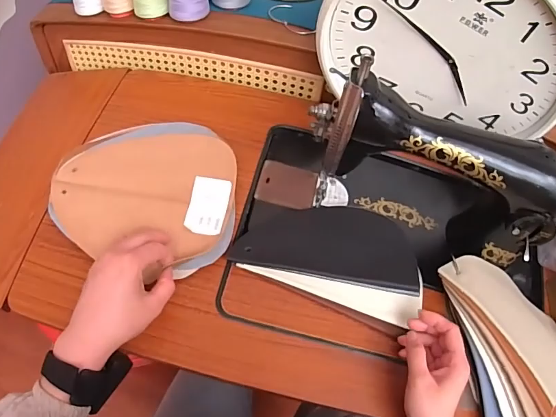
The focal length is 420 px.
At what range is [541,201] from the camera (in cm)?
38.7

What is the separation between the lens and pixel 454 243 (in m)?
0.513

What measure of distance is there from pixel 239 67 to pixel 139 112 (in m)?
0.160

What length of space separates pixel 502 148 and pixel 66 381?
0.466 meters

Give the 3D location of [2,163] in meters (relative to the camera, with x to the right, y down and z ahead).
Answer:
(-0.406, -0.084, 0.535)

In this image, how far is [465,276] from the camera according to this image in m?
0.440

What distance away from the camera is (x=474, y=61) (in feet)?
1.475

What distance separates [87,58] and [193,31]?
0.208m

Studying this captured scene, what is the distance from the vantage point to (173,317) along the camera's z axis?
431 mm

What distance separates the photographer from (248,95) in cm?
60.7

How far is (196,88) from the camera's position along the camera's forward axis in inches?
23.82

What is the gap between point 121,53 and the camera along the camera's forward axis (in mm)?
617

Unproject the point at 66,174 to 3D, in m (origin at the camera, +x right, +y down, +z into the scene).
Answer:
(-0.255, -0.050, 0.470)

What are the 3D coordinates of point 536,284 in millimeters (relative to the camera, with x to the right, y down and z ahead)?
(374, 90, 518)

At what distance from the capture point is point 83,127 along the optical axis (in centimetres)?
55.6

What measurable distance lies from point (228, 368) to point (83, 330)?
0.157 metres
